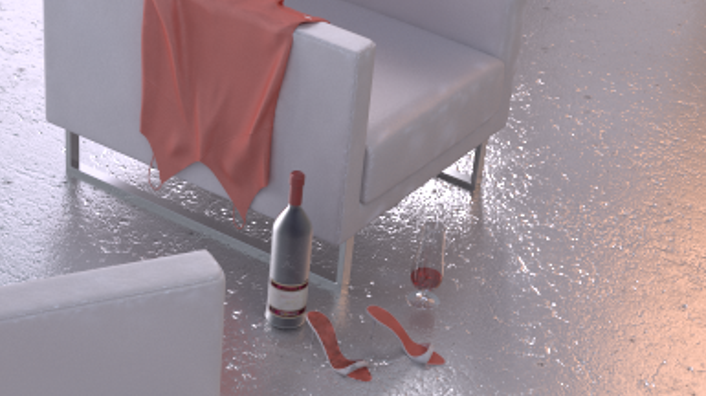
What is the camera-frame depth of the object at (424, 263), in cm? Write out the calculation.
Opposite edges: (434, 218), (422, 306)
True span across the line of sight ≈ 23.8 cm
Apparent span = sqrt((434 - 422)^2 + (306 - 218)^2) = 89 px
Focal length ≈ 1630 px
Depth = focal length * true span / apparent span = 1630 * 23.8 / 89 = 435.9 cm
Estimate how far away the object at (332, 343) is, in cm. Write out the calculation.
Opposite edges: (308, 311), (367, 382)
True span across the line of sight ≈ 23.4 cm
Apparent span = sqrt((367 - 308)^2 + (382 - 311)^2) = 92 px
Depth = focal length * true span / apparent span = 1630 * 23.4 / 92 = 414.6 cm
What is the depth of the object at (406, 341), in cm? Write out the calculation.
Opposite edges: (368, 306), (440, 366)
True span across the line of sight ≈ 24.0 cm
Apparent span = sqrt((440 - 368)^2 + (366 - 306)^2) = 94 px
Depth = focal length * true span / apparent span = 1630 * 24.0 / 94 = 416.2 cm
